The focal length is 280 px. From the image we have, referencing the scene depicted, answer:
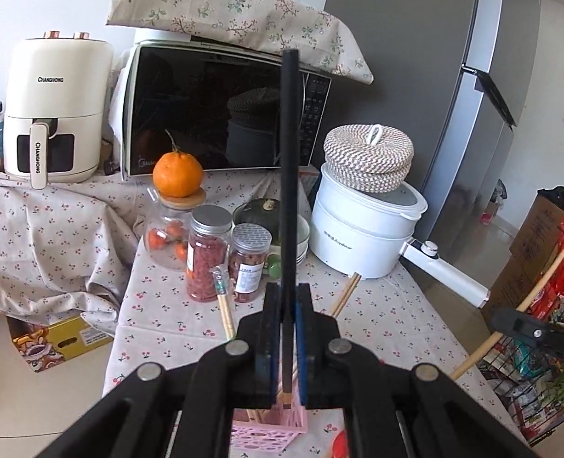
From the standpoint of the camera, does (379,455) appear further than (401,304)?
No

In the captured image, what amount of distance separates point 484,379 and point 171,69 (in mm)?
790

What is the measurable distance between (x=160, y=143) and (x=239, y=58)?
22.0 centimetres

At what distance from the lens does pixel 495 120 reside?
0.62 metres

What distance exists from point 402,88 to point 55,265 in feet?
3.05

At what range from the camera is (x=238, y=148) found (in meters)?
0.59

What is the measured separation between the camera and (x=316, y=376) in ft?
0.24

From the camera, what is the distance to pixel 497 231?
6.787ft

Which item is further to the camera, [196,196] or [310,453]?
[196,196]

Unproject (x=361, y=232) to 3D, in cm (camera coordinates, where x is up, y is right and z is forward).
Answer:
(-0.6, 14.6, 50.3)

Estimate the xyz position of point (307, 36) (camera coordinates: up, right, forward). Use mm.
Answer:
(403, 52, 492)

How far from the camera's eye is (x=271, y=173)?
737mm

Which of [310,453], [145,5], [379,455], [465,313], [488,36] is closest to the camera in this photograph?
[379,455]

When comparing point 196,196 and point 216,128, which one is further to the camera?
point 216,128

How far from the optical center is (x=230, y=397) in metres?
0.07

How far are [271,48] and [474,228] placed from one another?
4.119ft

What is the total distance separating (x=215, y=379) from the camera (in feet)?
0.22

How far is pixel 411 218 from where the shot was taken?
1.513ft

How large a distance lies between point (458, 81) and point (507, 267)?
87.4cm

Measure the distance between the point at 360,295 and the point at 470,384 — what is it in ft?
0.93

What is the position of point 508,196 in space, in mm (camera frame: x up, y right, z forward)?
(292, 2143, 2038)

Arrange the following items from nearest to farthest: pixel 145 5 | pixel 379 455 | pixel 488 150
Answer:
pixel 379 455, pixel 145 5, pixel 488 150

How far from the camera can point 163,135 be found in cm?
46.9
